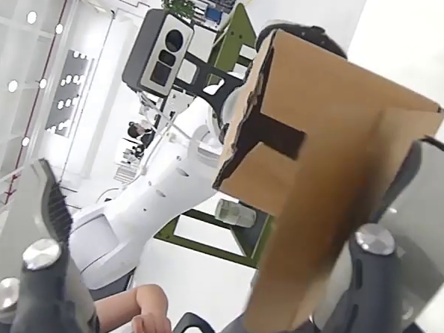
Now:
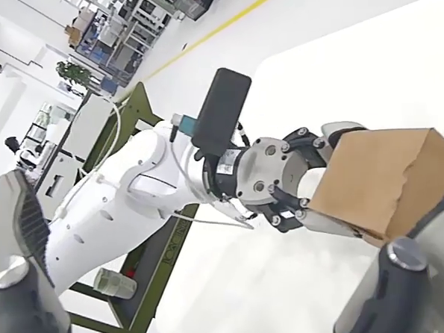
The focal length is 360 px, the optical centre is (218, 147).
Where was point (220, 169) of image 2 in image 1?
hidden
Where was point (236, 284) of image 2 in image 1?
hidden
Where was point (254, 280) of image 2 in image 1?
hidden
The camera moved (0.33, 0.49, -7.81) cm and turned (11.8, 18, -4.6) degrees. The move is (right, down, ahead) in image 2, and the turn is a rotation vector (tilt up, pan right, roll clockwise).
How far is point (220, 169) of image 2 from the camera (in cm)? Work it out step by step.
Match in image 1: hidden, so can't triangulate
Depth by eye ≈ 37.8 cm
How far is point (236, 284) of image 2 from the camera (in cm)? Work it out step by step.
Match in image 1: hidden, so can't triangulate
Depth by eye ≈ 52.9 cm
